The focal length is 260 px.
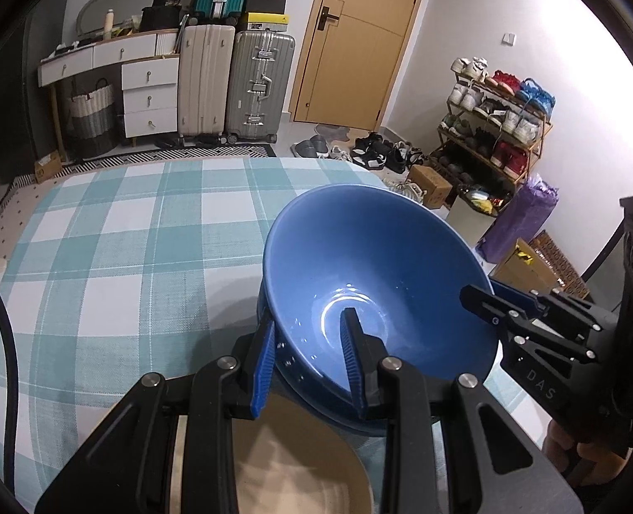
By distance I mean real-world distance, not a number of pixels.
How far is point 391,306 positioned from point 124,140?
2.21 m

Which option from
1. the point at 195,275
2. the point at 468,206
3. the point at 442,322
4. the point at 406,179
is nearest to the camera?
the point at 442,322

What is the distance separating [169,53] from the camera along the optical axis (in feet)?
3.43

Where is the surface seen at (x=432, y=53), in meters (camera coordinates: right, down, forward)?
(1.311, -2.207, 1.920)

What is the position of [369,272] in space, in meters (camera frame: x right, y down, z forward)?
(0.052, 0.015, 0.248)

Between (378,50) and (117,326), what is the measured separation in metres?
3.12

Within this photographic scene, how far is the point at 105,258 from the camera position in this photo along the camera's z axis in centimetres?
26.9

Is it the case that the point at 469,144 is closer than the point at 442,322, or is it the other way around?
the point at 442,322

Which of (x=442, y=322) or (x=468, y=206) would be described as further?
(x=468, y=206)

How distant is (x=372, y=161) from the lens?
1.98 meters

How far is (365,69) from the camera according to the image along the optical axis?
221.7cm

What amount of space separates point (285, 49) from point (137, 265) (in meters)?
1.74

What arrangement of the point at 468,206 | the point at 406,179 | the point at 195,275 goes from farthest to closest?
the point at 406,179 → the point at 468,206 → the point at 195,275

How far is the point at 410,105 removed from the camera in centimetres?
248.8

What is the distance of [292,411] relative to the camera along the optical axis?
201mm

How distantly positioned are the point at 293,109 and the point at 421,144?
1.45m

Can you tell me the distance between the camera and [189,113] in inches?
55.88

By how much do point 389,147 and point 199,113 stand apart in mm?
1612

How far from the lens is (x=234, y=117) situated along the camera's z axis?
5.175 ft

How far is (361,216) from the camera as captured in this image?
23.9 cm

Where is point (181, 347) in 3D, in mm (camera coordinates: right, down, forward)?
(-144, 100, 236)

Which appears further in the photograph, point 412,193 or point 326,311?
point 412,193

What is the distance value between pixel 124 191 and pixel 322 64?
249.2cm
